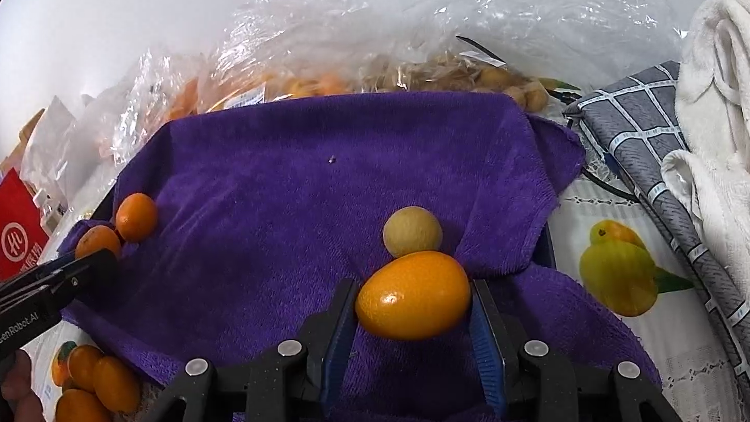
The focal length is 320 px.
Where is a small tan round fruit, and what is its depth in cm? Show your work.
Position in the image: (413, 229)
Opposite edges: (383, 236), (439, 225)
Span in pixels = √((439 − 383)² + (236 − 225)²) = 57 px
Real span ≈ 2.7 cm
Distance from the camera = focal length × real span ÷ span in pixels = 320 × 2.7 ÷ 57 = 15.2 cm
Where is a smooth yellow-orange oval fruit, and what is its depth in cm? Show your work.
Position in the image: (416, 297)
Opposite edges: (398, 258), (427, 337)
Span in pixels = √((427 − 398)² + (337 − 258)²) = 84 px
Real span ≈ 2.9 cm
Distance from the camera = focal length × real span ÷ span in pixels = 320 × 2.9 ÷ 84 = 11.0 cm
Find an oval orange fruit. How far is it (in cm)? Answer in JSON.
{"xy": [141, 217], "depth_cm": 17.1}
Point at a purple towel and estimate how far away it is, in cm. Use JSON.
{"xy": [276, 201], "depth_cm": 19.5}
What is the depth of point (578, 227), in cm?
16.7
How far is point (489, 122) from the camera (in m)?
0.199
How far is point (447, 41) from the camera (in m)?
0.226
